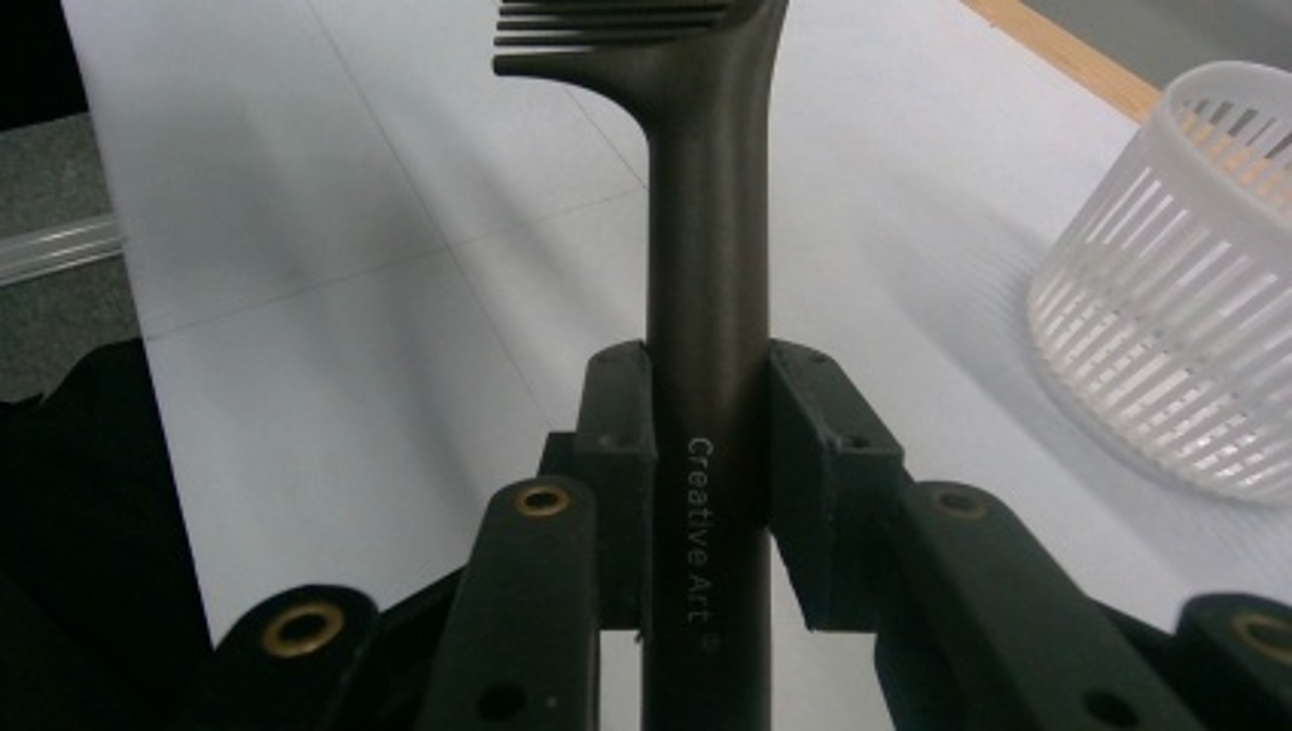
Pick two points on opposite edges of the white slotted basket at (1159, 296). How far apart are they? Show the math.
Physical size ≈ 12.2 cm
Opposite edges: (1159, 105), (1159, 464)
Apparent size = 464 − 105 = 359 px
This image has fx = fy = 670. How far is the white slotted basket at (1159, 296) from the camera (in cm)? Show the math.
Depth = focal length × physical size ÷ apparent size = 670 × 12.2 ÷ 359 = 22.8 cm
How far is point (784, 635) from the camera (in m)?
0.194
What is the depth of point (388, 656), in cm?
6.2
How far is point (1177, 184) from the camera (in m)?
0.199
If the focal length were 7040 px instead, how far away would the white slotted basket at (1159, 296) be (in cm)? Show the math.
Depth = focal length × physical size ÷ apparent size = 7040 × 12.2 ÷ 359 = 239.2 cm
